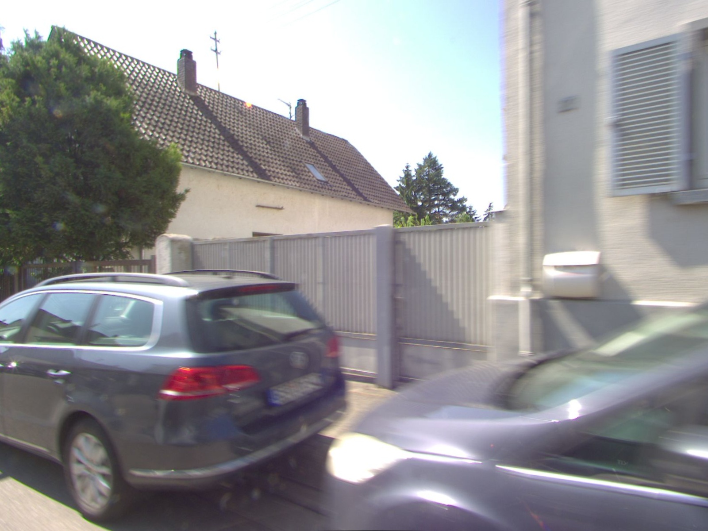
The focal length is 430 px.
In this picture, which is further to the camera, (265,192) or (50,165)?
(265,192)

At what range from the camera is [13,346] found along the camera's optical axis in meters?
3.36

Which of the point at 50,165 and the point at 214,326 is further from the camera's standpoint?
the point at 50,165

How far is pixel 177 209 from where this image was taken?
1208cm

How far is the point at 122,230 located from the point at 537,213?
8744 mm

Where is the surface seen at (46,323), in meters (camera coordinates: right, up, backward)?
(-2.35, -0.43, -3.41)

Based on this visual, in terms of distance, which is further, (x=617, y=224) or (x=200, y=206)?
(x=200, y=206)

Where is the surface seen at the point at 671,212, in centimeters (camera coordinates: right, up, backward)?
(258, 42, -345)

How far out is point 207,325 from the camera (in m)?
2.63

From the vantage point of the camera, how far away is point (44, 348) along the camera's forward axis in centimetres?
311

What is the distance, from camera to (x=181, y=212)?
13273 mm

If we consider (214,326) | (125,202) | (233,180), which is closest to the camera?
(214,326)

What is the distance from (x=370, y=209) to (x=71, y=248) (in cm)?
1369

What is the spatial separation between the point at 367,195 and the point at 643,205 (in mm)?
17670

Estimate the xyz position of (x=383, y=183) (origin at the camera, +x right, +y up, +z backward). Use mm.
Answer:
(1699, 4392, -24308)

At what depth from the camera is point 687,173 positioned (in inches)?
131

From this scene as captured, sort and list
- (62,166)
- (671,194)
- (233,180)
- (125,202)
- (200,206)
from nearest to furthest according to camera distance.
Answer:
(671,194)
(62,166)
(125,202)
(200,206)
(233,180)

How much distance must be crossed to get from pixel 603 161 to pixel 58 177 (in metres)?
9.65

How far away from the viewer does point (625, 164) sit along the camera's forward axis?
355 cm

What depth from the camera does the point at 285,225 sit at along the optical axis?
54.6 ft

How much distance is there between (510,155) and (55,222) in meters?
9.27

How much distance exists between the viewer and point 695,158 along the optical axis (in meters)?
3.32

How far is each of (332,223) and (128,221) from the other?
1011 centimetres
